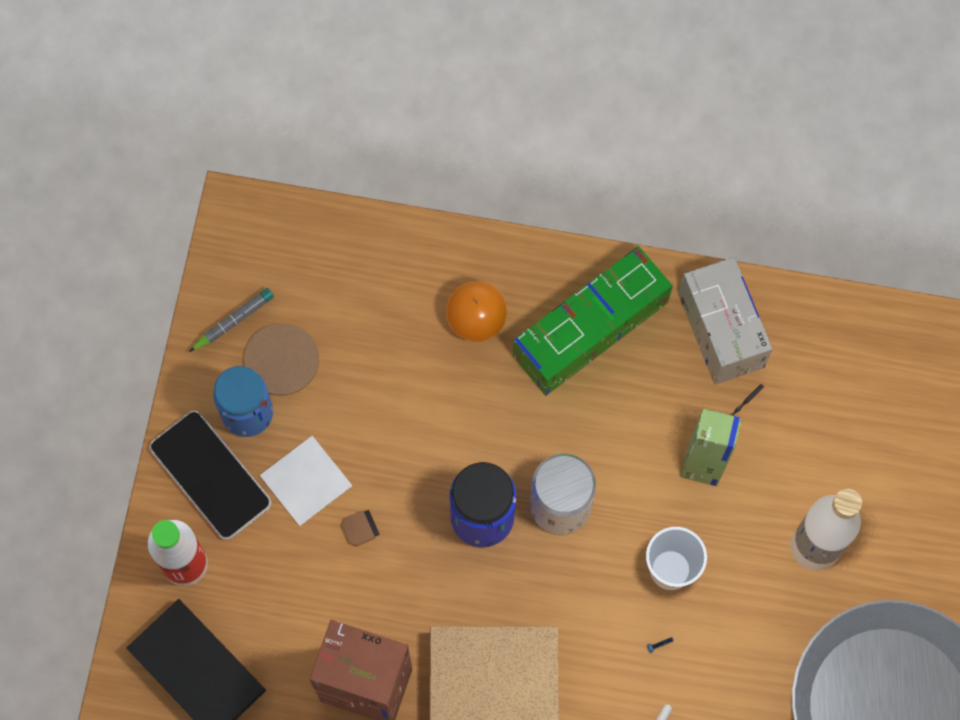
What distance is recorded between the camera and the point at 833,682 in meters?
2.487

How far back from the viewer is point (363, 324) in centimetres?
261.8

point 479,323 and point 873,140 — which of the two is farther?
point 873,140

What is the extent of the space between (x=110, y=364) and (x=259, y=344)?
2.736ft

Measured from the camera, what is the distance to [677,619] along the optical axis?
2.512 meters

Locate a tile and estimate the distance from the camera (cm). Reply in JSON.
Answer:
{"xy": [306, 480], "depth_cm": 255.8}

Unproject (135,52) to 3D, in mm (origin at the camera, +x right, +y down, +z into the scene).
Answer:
(-573, -512, 3535)

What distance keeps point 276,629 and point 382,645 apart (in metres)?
0.228

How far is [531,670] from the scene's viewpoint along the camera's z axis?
2.455 m

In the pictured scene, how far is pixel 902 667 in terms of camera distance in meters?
2.492

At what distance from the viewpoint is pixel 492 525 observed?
95.66 inches

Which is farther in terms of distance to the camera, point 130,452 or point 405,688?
point 130,452

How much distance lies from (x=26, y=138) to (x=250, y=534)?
1204mm

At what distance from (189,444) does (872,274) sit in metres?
1.329

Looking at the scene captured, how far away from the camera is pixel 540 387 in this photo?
2583 mm

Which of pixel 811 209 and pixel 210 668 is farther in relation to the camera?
pixel 811 209

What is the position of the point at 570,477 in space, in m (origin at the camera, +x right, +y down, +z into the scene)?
(0.104, 0.135, 2.449)

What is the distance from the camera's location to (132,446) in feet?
10.950
